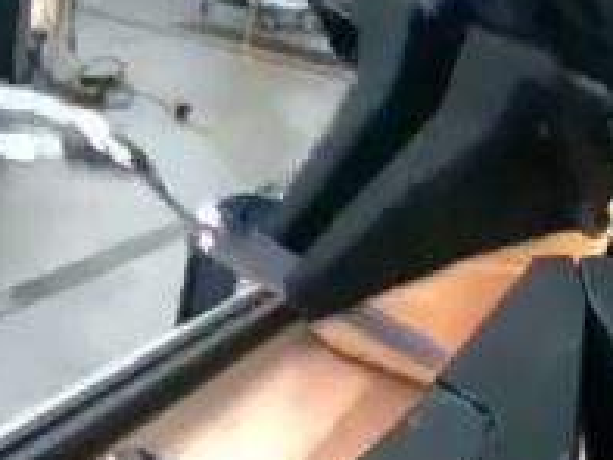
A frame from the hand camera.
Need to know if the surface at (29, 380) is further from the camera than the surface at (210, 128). no
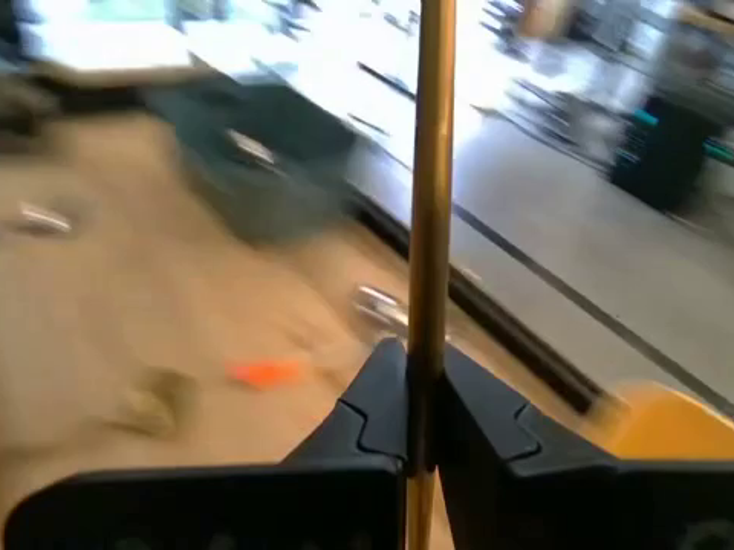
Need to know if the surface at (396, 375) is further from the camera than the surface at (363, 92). no
